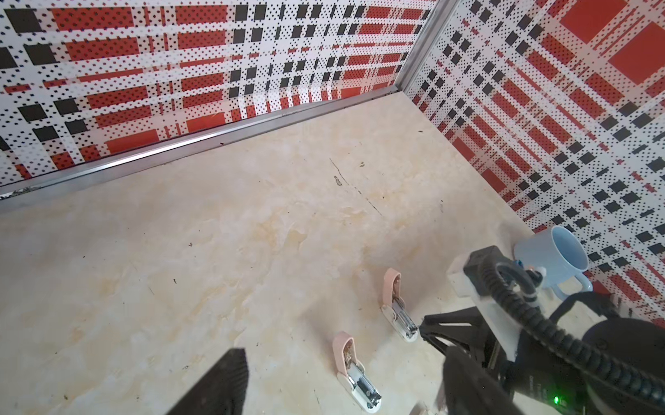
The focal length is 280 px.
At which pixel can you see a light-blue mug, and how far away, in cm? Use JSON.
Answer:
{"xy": [555, 256], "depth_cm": 50.6}

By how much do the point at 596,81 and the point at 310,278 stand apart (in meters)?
0.655

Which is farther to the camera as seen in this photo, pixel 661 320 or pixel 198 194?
pixel 661 320

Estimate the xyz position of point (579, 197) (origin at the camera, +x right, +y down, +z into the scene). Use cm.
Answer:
(57.3, -2.2, 61.8)

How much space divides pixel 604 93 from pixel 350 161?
0.518m

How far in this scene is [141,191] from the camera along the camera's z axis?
40.1cm

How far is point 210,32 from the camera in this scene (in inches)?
15.68

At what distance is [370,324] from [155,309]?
278 mm

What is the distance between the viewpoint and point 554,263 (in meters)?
0.510

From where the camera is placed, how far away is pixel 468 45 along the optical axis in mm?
670

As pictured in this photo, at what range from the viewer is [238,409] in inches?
3.60

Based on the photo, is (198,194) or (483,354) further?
(198,194)

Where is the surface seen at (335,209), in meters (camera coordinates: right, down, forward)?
(0.008, 0.004, 0.493)

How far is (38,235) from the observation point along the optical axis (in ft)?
1.111

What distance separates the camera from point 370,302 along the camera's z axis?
427mm

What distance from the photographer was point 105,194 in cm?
38.3

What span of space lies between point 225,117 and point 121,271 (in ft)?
0.998
